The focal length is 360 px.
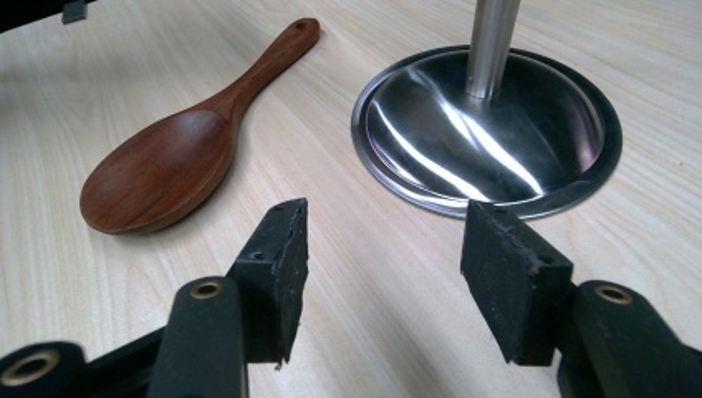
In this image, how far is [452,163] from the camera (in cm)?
19.0

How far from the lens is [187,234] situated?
0.19 m

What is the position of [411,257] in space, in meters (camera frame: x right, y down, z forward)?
(0.028, 0.027, 0.166)

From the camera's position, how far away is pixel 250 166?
0.21 meters

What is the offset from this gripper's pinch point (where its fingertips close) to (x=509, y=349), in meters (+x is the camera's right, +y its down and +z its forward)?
(0.025, 0.026, -0.036)

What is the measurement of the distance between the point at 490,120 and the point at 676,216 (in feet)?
0.31

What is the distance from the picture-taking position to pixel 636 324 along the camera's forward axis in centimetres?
5.8

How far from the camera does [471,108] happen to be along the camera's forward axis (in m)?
0.20

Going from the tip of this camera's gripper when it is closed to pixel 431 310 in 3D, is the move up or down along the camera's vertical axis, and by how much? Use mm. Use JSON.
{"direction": "down", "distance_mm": 40}

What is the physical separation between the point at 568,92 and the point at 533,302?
18.6 centimetres

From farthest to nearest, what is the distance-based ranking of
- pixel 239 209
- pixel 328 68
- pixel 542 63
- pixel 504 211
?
pixel 328 68, pixel 542 63, pixel 239 209, pixel 504 211

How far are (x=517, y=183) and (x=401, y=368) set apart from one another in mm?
105

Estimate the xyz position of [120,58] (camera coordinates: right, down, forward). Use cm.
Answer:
(-19.9, -12.1, 30.8)

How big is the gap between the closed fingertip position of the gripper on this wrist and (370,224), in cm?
6.7

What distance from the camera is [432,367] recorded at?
0.14 meters

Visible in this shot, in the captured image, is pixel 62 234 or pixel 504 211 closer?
pixel 504 211

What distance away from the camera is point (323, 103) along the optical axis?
9.40 inches

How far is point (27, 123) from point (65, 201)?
10.7 cm

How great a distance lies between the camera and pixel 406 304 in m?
0.15

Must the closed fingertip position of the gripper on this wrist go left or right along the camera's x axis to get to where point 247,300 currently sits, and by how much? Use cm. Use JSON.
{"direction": "left", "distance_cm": 2.9}

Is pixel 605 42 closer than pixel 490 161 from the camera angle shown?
No

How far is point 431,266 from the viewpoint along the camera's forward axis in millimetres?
162

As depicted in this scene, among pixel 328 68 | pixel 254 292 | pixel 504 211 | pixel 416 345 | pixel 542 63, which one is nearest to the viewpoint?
pixel 254 292

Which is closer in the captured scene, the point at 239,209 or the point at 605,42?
the point at 239,209

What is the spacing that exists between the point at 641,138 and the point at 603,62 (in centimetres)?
7.0

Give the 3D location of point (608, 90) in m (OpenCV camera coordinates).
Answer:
(0.156, -0.066, 0.216)

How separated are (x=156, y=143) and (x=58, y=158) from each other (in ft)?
0.27
